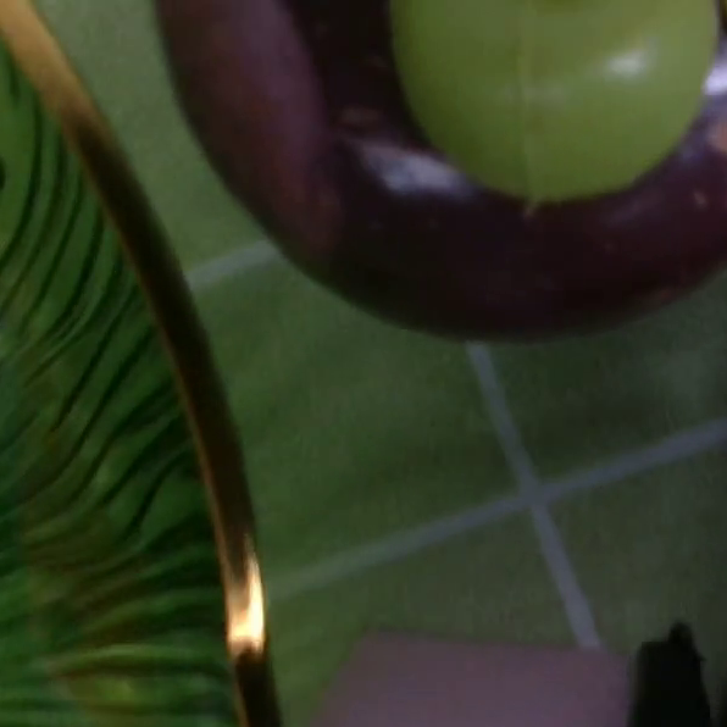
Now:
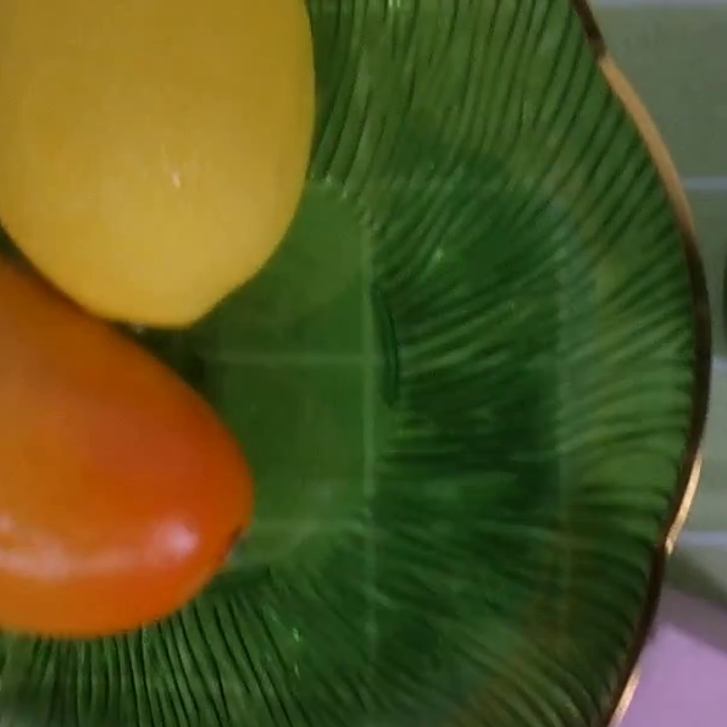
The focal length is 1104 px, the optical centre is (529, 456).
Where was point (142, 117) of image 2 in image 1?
out of view
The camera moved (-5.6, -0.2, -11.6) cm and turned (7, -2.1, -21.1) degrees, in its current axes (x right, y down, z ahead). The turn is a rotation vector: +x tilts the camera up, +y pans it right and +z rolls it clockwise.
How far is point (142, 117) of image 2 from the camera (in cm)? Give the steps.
Same point in image 1: out of view, so can't triangulate
Estimated depth ~ 18.3 cm
